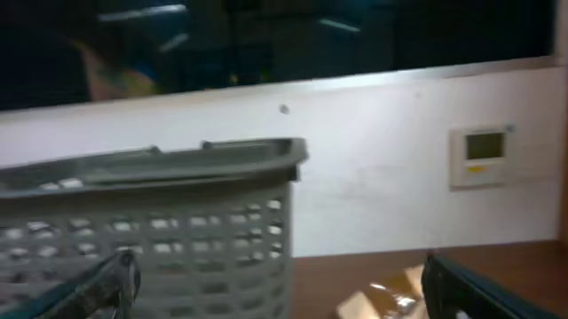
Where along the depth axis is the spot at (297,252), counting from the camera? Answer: About 65.8 cm
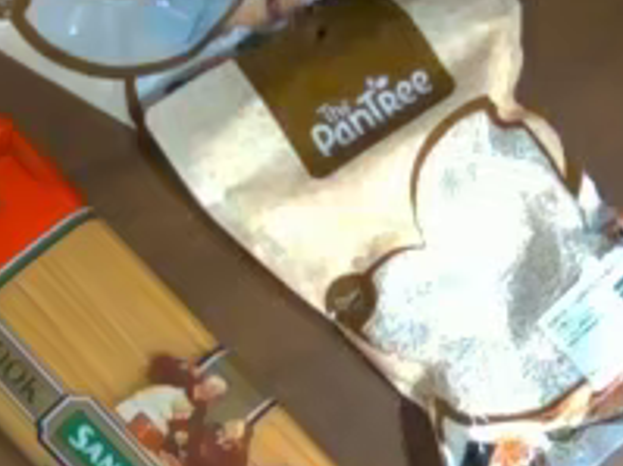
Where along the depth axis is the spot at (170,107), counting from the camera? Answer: About 42.7 cm
